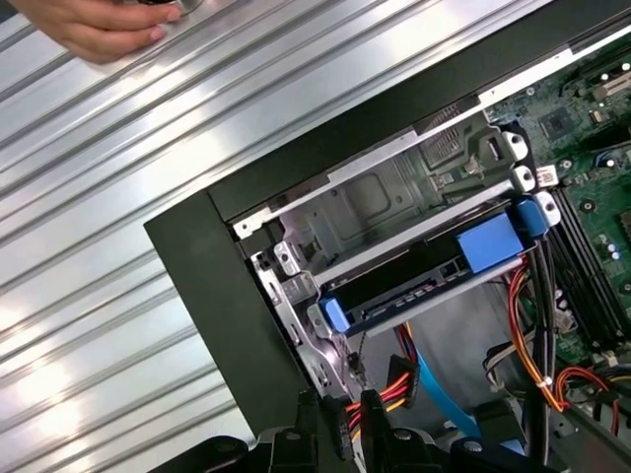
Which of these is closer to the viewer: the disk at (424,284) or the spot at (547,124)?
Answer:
It looks like the disk at (424,284) is nearer.
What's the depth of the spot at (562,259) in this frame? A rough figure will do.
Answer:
Estimated at 31 centimeters.
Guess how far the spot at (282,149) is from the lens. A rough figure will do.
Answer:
Roughly 17 centimeters.
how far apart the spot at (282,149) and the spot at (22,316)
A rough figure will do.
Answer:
About 35 centimeters apart.
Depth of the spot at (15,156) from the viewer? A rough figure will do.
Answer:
36 centimeters, roughly.
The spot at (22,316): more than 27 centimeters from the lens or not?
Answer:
yep
